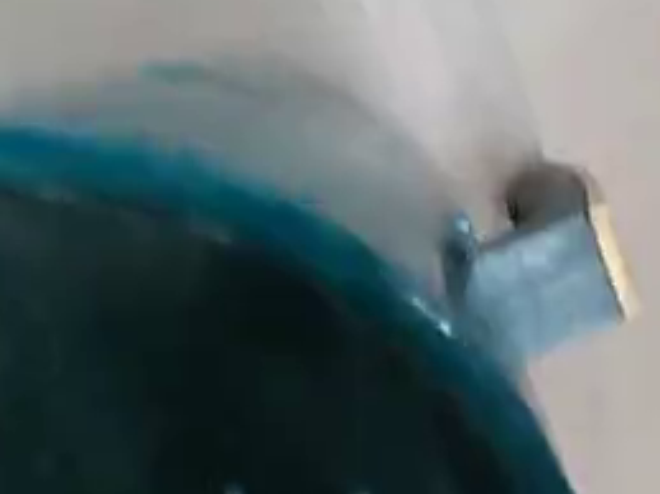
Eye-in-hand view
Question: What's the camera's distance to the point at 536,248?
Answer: 28 centimeters

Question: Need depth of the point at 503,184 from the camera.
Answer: 42 centimeters

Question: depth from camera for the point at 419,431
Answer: 16 centimeters

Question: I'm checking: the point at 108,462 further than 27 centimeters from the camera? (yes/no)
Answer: No

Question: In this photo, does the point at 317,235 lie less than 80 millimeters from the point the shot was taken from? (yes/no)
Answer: No

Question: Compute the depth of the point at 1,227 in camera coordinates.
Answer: 16 centimeters

